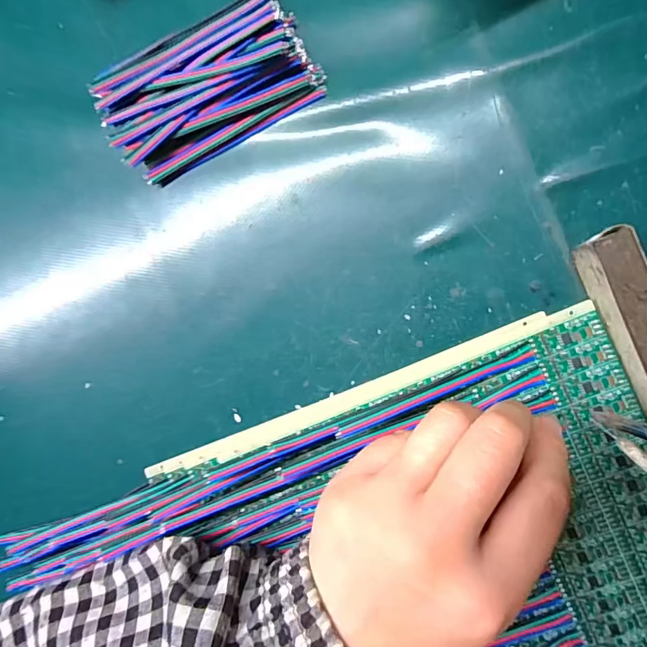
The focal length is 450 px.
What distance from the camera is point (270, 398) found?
23.5cm

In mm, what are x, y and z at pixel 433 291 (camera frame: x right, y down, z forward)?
(54, -16, 215)

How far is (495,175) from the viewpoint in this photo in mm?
206

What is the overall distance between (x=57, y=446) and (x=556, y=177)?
0.974 feet

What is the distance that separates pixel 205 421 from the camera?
0.800ft

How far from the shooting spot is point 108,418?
0.258m

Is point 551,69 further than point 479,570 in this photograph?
Yes

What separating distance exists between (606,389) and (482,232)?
0.090m

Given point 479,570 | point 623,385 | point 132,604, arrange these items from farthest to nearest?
point 132,604
point 623,385
point 479,570

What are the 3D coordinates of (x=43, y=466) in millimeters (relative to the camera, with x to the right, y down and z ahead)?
(-156, 80, 266)

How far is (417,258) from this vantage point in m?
0.215

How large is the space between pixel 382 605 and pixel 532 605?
10.5cm

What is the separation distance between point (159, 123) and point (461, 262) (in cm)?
15.9

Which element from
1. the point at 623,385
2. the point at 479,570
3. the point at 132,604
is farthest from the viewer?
the point at 132,604

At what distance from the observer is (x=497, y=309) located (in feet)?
0.685

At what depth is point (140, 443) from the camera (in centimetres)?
25.3

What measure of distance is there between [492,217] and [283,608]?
7.36 inches

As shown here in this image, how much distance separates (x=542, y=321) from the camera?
0.647ft

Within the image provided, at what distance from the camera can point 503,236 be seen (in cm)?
20.6

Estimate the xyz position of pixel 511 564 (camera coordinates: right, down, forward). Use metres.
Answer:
(0.059, 0.075, 0.136)

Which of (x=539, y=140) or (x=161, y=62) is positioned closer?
(x=539, y=140)

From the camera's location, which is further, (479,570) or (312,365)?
(312,365)

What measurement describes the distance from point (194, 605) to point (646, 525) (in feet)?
0.637
